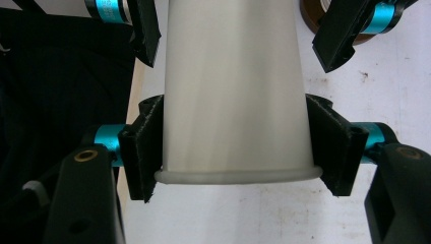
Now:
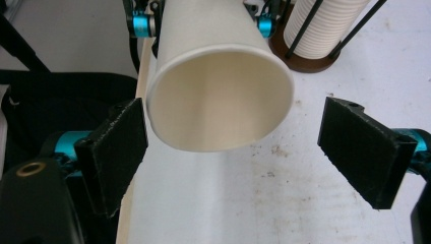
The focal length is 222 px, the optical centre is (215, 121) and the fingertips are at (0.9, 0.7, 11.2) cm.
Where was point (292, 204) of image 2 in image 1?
[300, 195]
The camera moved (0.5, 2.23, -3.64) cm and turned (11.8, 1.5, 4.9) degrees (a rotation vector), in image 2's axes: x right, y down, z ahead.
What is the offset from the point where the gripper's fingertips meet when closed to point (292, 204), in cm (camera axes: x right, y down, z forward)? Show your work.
In image 1: (300, 195)
Lens distortion: small
With the camera's turn undone = (300, 195) rotated by (-11.8, -1.5, -4.9) degrees = (309, 241)
Shift in y = 241 - 204 = 37 px
Pixels from centre = 241 - 121 = 120 px
Depth = (focal length * move down - pixels from centre * move ahead) / shift = (222 * 2.23 - 120 * (-3.64)) / 37 = (495.06 - (-436.8)) / 37 = 931.86 / 37 = 25.2 cm
Right of the camera = (x - centre x) * depth / focal length = (292 - 215) * 25.2 / 222 = 8.7 cm
Down from the camera = (y - centre y) * depth / focal length = (204 - 121) * 25.2 / 222 = 9.4 cm
From the fingertips = (right, down, depth) - fingertips = (8.7, 9.4, 25.2) - (0.9, 0.7, 11.2) = (7.8, 8.7, 14.0) cm
Between the fingers? no
